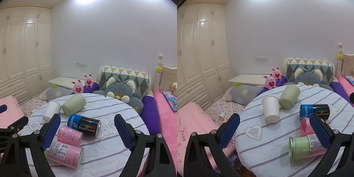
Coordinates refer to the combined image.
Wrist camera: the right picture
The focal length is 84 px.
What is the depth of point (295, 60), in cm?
113.0
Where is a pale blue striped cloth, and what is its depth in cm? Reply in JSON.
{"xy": [276, 146], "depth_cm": 20.7}
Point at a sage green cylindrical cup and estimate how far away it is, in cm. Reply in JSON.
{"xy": [289, 97], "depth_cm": 34.3}
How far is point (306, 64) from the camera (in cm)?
104.8
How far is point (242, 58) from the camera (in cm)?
159.6
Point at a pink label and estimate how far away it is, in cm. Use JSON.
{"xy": [316, 153], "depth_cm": 13.9}
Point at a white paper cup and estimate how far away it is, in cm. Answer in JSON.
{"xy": [271, 109], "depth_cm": 28.9}
